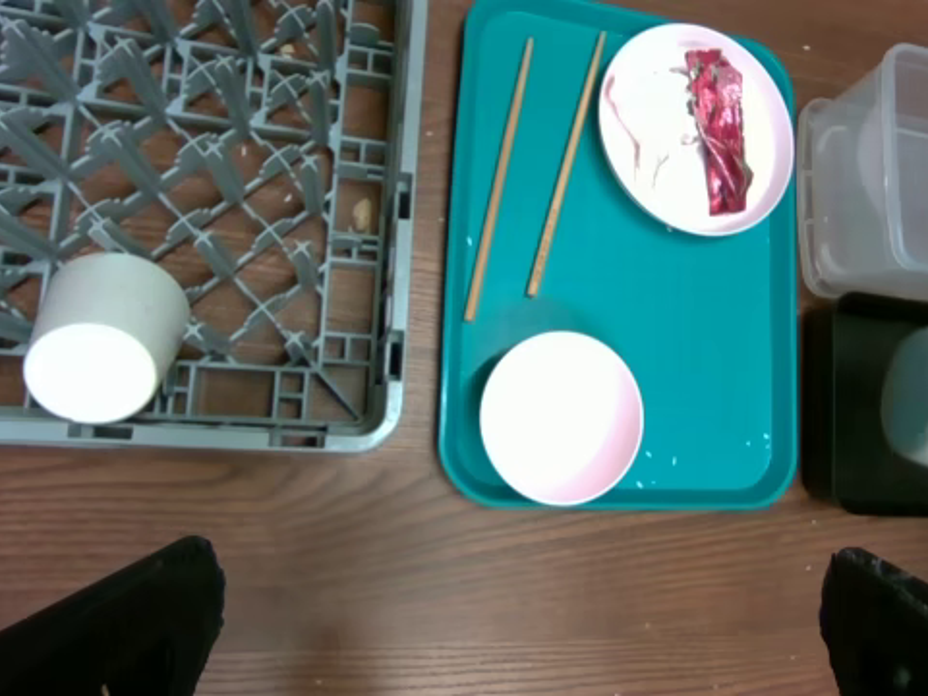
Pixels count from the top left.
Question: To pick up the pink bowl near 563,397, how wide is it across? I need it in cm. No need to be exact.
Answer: ~12cm

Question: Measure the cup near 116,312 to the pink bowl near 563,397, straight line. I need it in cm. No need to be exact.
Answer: ~28cm

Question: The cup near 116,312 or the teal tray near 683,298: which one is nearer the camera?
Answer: The cup

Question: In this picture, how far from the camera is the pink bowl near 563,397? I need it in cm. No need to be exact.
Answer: ~46cm

